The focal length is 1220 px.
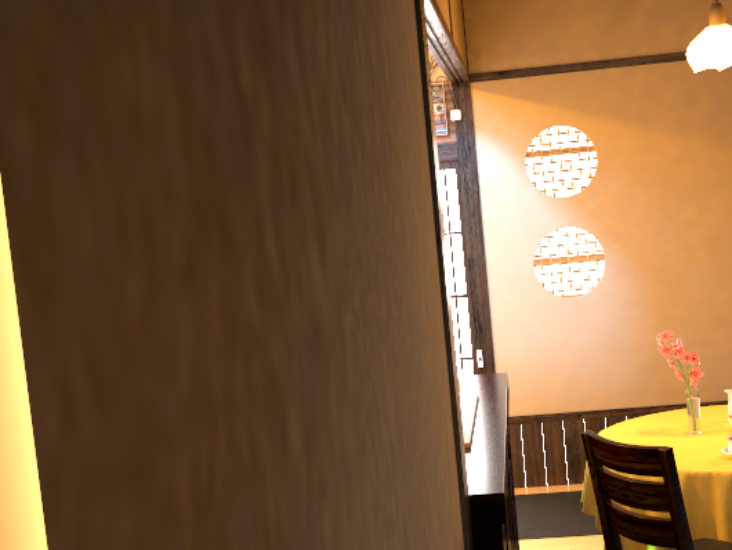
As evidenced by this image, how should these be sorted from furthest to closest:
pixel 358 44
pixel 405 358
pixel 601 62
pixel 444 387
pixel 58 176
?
pixel 601 62 > pixel 444 387 > pixel 405 358 > pixel 358 44 > pixel 58 176

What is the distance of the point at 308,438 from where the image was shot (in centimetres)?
121

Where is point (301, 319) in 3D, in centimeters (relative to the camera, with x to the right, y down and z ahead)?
(-6, 5, 123)

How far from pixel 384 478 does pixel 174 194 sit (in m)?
1.03

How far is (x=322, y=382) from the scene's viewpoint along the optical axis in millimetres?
1319

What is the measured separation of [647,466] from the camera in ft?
13.2

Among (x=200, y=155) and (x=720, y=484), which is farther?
(x=720, y=484)

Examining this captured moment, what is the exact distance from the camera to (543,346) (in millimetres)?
7282

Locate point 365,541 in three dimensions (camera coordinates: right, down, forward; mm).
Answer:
(-1, 334, 1529)

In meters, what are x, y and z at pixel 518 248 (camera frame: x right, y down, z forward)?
(0.91, -0.16, 7.25)

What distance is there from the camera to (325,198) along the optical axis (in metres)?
1.45

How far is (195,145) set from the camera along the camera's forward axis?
878mm

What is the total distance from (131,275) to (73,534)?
0.17 meters

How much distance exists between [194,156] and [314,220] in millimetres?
493

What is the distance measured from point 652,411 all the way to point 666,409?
3.2 inches

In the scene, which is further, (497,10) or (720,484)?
(497,10)

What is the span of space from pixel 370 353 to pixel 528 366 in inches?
223

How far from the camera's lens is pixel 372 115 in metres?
2.03

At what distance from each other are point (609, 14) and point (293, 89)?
6105mm

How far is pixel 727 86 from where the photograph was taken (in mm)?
7033

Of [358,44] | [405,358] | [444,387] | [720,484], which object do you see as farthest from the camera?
[720,484]

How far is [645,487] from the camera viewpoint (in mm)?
4063

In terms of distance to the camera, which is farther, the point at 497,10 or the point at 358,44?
the point at 497,10
